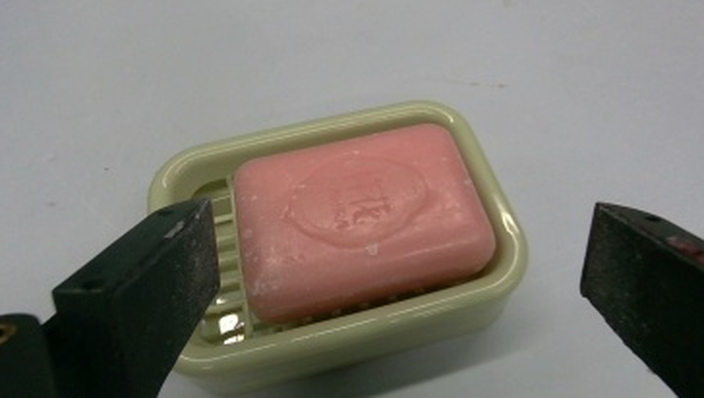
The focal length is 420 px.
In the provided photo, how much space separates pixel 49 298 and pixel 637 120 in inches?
10.69

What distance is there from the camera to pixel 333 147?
0.142 meters

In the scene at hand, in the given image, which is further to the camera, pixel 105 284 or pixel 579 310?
pixel 579 310

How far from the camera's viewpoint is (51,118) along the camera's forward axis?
214mm

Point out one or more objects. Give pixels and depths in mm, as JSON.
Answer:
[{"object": "pale yellow-green soap dish", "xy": [335, 348], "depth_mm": 127}]

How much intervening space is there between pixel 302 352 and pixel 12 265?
5.36 inches

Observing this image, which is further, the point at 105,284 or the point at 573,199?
the point at 573,199

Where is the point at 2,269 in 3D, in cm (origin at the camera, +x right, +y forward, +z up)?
(-14.4, 17.3, -2.9)

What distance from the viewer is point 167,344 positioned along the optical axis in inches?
2.86

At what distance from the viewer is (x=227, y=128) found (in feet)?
0.677

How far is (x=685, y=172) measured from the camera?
0.184 metres

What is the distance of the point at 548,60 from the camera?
0.732ft

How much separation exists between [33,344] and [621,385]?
0.166 metres

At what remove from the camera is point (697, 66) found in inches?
8.55

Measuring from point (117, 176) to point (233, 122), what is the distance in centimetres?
5.8

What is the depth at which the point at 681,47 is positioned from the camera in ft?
0.737

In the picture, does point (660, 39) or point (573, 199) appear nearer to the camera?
point (573, 199)

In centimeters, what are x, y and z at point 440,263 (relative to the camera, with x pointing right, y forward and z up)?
(2.7, 12.7, -2.0)
